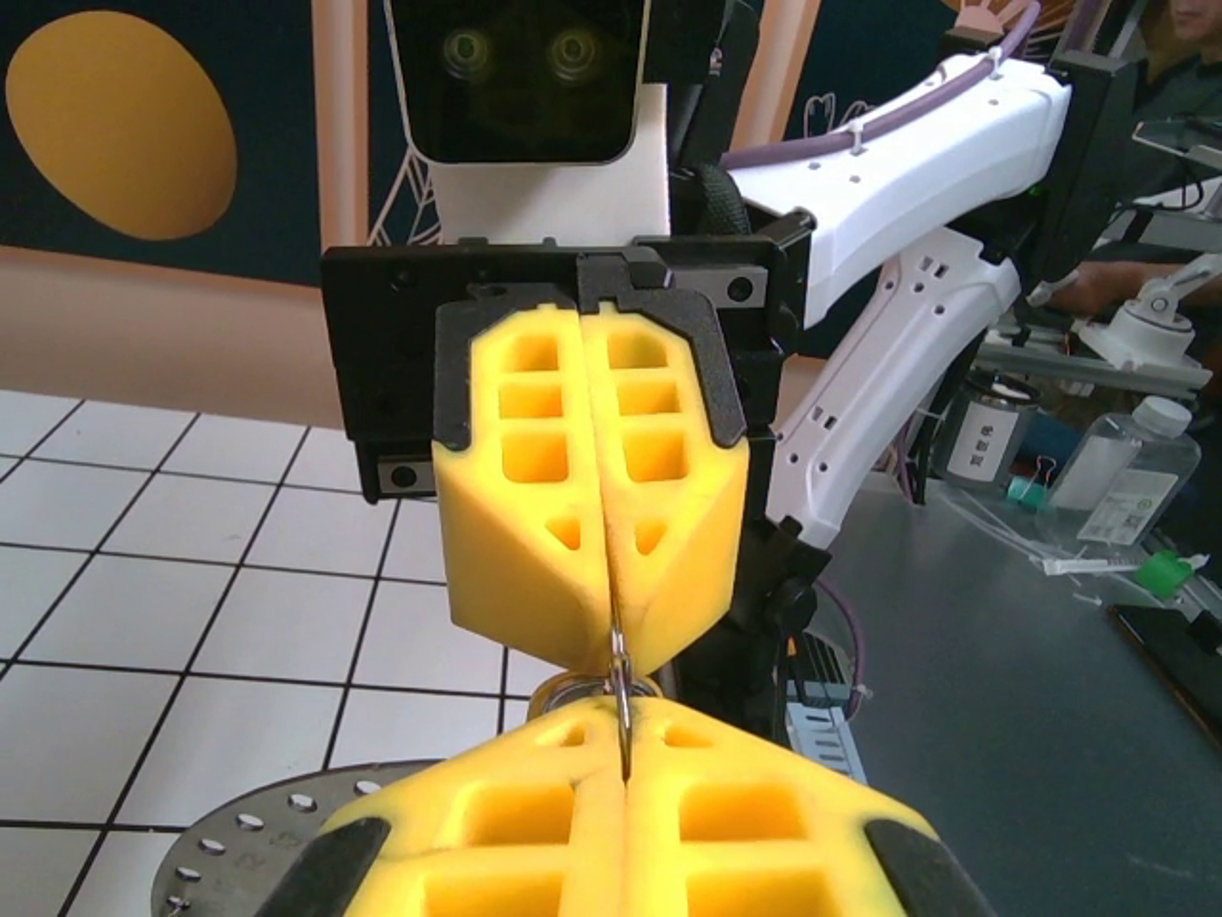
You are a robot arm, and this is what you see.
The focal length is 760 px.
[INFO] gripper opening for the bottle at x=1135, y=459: 10.1 cm.
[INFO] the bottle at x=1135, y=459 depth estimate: 70.1 cm.
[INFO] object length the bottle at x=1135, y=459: 16.6 cm.
